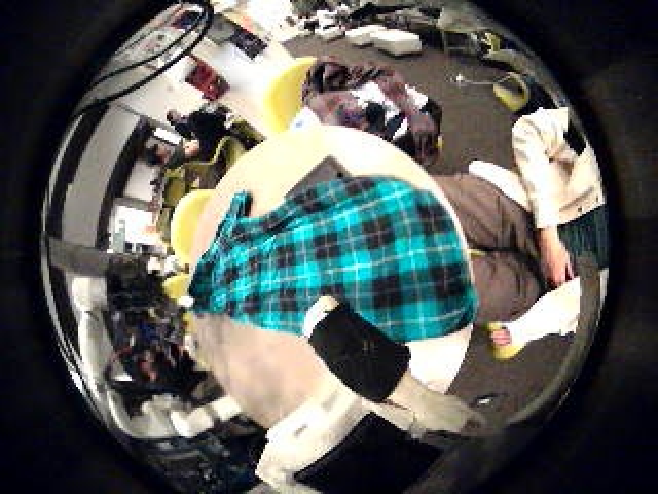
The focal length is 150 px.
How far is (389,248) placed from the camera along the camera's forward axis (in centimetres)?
20.3

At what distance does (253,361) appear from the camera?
30.7 cm

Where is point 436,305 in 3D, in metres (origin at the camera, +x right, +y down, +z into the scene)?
(0.136, 0.076, 0.153)

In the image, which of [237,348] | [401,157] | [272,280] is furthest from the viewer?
[237,348]

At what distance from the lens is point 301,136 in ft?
1.149

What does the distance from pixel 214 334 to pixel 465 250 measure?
0.661 m

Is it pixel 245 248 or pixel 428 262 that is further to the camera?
pixel 245 248

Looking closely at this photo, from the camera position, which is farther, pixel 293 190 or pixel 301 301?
pixel 293 190

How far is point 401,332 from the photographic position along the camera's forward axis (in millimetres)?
167

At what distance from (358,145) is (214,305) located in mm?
506

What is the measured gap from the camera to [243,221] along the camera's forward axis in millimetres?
294

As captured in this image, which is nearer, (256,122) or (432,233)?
(432,233)

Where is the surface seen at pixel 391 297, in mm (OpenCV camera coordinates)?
(88, 71, 187)

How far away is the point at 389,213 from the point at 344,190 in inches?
2.92

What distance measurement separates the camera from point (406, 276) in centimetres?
18.5

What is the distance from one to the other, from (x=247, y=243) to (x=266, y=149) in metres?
0.299

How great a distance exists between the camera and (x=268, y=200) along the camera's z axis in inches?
14.17

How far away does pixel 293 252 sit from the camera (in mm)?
282

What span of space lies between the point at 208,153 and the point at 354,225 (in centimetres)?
208.1

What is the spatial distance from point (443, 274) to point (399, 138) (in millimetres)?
428

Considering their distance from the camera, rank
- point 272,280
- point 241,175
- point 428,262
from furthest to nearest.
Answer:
point 241,175 → point 272,280 → point 428,262

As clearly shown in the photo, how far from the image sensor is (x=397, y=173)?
231mm

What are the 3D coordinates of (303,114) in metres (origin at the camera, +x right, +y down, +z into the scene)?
(-0.081, -0.502, 0.491)
